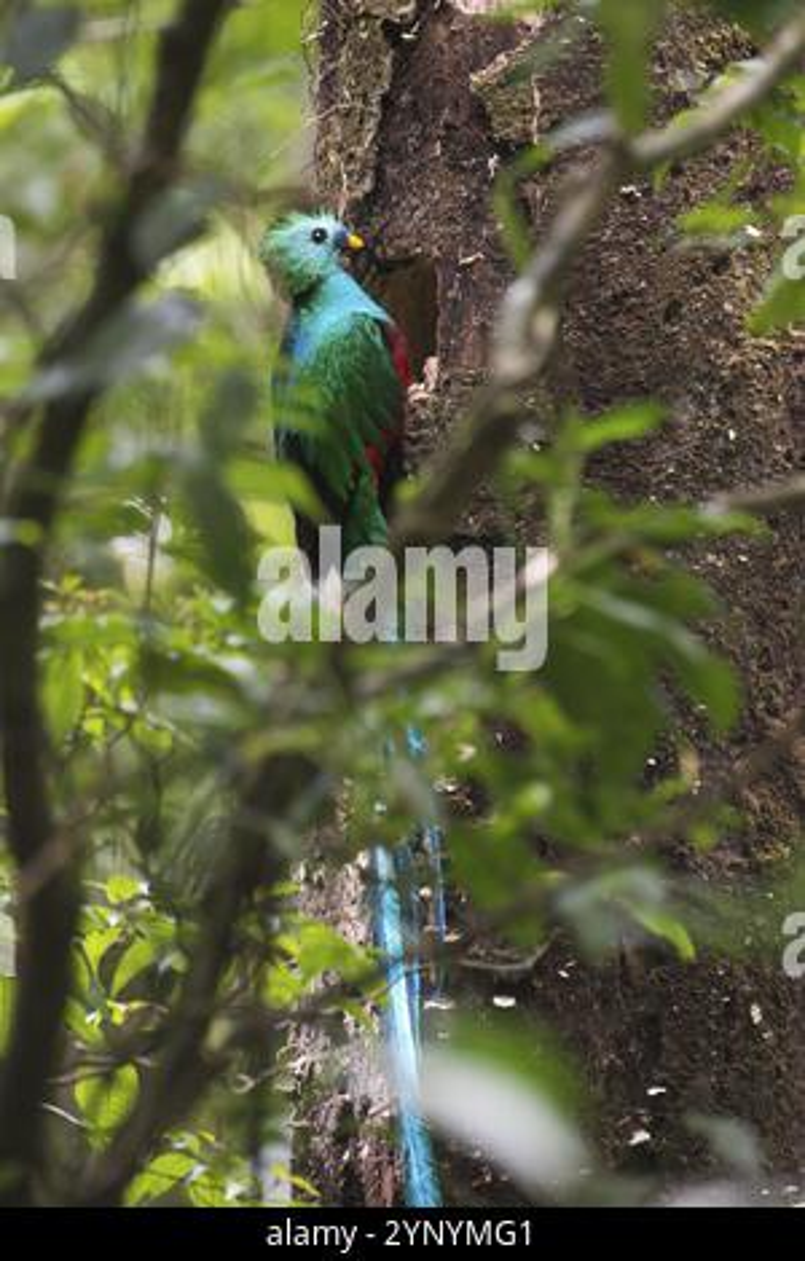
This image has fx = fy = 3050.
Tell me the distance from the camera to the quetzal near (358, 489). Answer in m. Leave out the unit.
2.68
